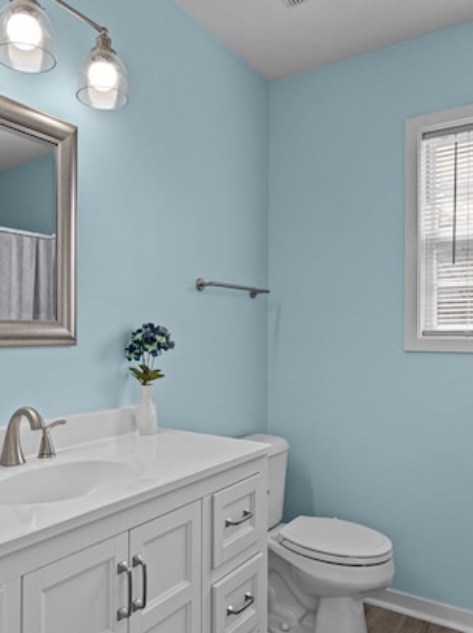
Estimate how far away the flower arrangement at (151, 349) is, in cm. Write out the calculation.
Edge pixels: (148, 322), (148, 385)
Physical size ≈ 22.5 cm
Apparent size = 385 − 322 = 63 px
Focal length ≈ 530 px
Depth = focal length × physical size / apparent size = 530 × 22.5 / 63 = 189.3 cm
